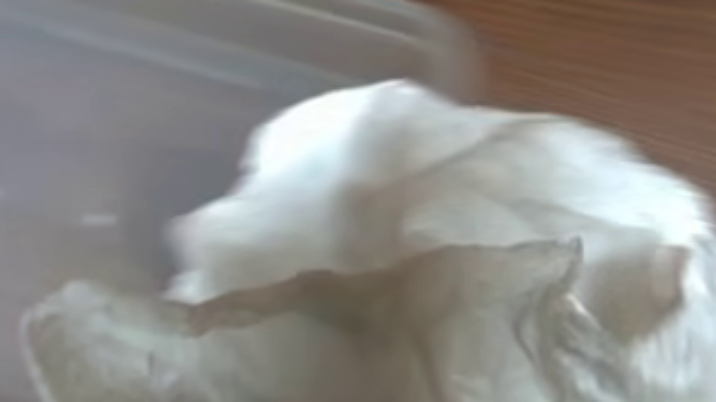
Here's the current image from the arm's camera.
Distance of point 106,140 from the lens? Use a full sentence.
Answer: Judging by eye, point 106,140 is 0.355 meters from the camera.
I want to know how far point 371,34 is from the camera. Use a full sentence.
Answer: From the lens, point 371,34 is about 0.344 meters away.
Estimate depth: point 714,72. Use a full sentence.
Answer: The distance from the camera to point 714,72 is 0.324 meters.
how far apart point 371,34 and point 656,77
Use a full sentence.
Answer: The estimated distance from point 656,77 to point 371,34 is 0.132 meters.
Give the depth of point 656,77 relative to the camera. Use a full sentence.
Answer: The camera sees point 656,77 at a depth of 0.327 meters.
Is the separation between point 535,99 and the camera under 0.5 meters?
Answer: yep
Now find how far point 714,72 is from point 535,99. Use a full sentence.
Answer: Going straight from point 535,99 to point 714,72 covers 0.082 meters.
